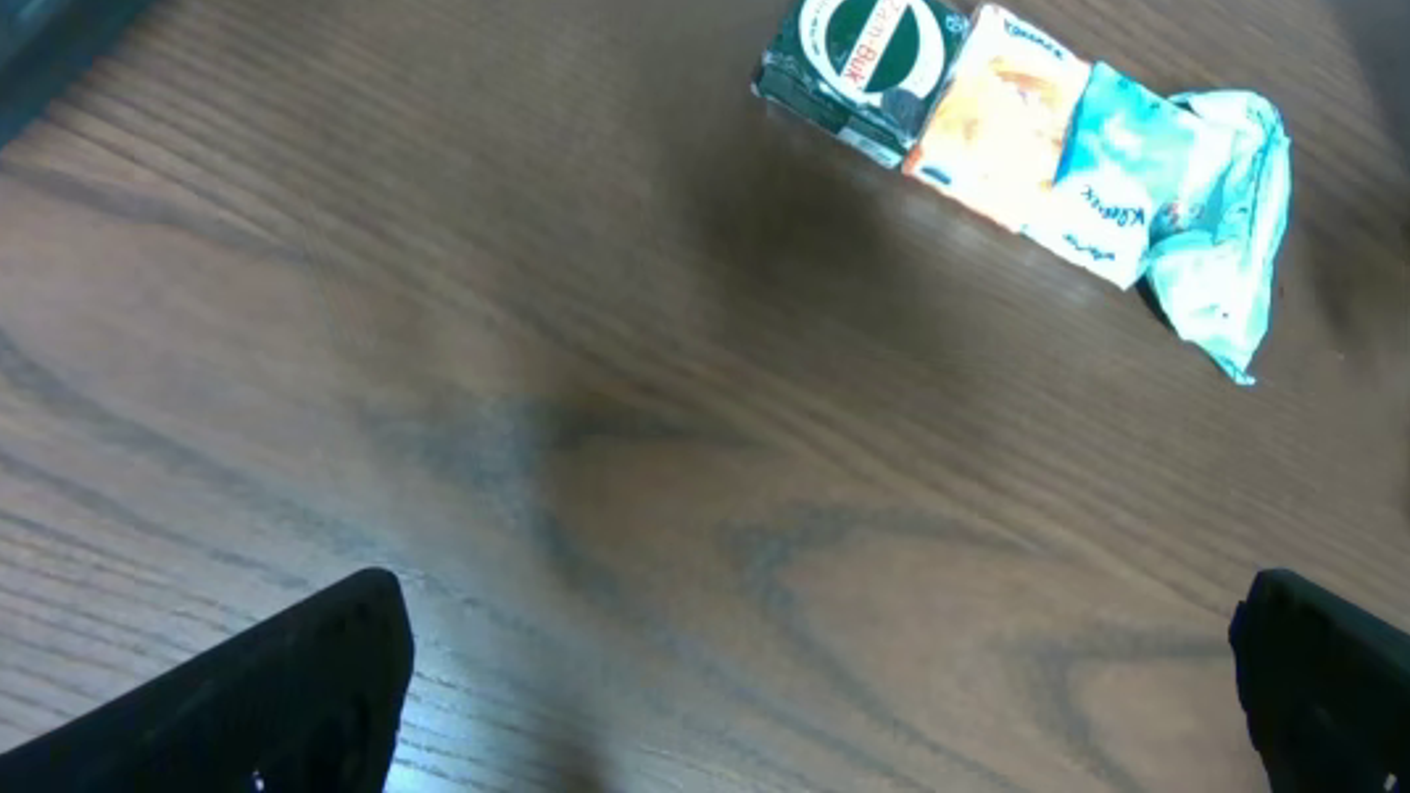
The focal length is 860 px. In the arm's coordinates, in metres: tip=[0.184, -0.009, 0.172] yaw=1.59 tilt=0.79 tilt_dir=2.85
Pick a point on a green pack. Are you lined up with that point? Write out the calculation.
Green pack: pixel (852, 69)
Where the gripper would land if lowered vertically: (635, 587)
Offset right in the picture ≈ 0.061 m
Offset up in the picture ≈ 0.176 m
Picture right, in the arm's axes = (cos(yaw), sin(yaw)) = (cos(1.59), sin(1.59)) = (-0.019, 1.000)
Picture up, in the arm's axes = (-sin(yaw), cos(yaw)) = (-1.000, -0.019)
Move = offset right · picture right + offset up · picture up = 0.061 · (-0.019, 1.000) + 0.176 · (-1.000, -0.019) = (-0.177, 0.058) m
New position = tip + move = (0.184, -0.009) + (-0.177, 0.058) = (0.007, 0.049) m
Length of the move = √((-0.177)² + 0.058²) = 0.186 m
Lined up (within 0.02 m)? 0.186 ≥ 0.02, so no
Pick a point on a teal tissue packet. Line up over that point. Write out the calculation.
Teal tissue packet: pixel (1163, 212)
Where the gripper would land if lowered vertically: (635, 587)
Offset right in the picture ≈ 0.183 m
Offset up in the picture ≈ 0.136 m
Picture right, in the arm's axes = (cos(yaw), sin(yaw)) = (cos(1.59), sin(1.59)) = (-0.019, 1.000)
Picture up, in the arm's axes = (-sin(yaw), cos(yaw)) = (-1.000, -0.019)
Move = offset right · picture right + offset up · picture up = 0.183 · (-0.019, 1.000) + 0.136 · (-1.000, -0.019) = (-0.139, 0.180) m
New position = tip + move = (0.184, -0.009) + (-0.139, 0.180) = (0.045, 0.171) m
Length of the move = √((-0.139)² + 0.180²) = 0.227 m
Lined up already (within 0.02 m)? 0.227 ≥ 0.02, so no
